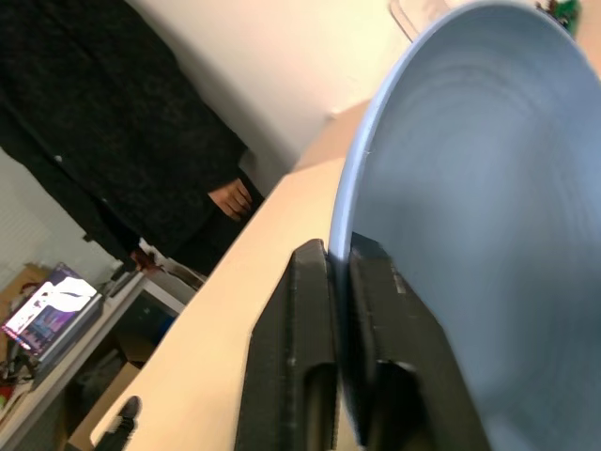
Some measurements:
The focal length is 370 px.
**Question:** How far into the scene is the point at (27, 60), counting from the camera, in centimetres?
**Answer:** It's about 79.0 cm away.

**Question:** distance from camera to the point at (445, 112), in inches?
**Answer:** Maybe 5.3 in.

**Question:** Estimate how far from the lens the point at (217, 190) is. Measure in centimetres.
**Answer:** Roughly 95.9 cm.

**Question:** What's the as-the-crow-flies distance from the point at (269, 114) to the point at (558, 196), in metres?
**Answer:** Roughly 0.910 m in a straight line.

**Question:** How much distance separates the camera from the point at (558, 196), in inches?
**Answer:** I'd estimate 6.8 in.

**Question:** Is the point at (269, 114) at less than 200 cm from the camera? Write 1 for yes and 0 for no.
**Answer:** 1

